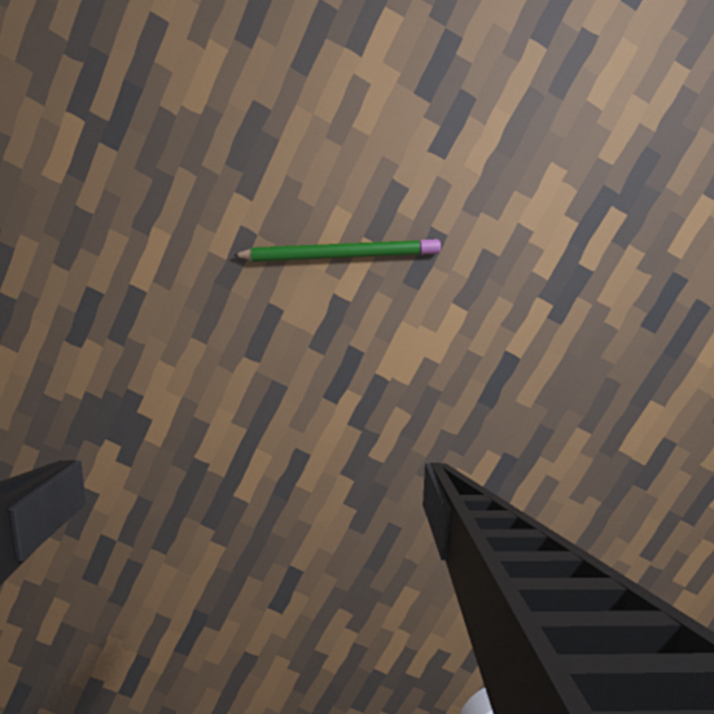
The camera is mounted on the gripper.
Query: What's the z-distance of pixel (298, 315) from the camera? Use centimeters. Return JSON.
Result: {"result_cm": 26.8}
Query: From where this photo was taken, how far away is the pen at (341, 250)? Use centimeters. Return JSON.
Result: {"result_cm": 25.3}
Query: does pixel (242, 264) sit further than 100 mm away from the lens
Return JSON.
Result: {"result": true}
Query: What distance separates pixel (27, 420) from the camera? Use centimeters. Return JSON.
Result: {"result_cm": 27.7}
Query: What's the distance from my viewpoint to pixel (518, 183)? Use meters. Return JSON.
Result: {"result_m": 0.257}
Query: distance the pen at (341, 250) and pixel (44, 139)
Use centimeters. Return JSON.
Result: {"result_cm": 18.1}
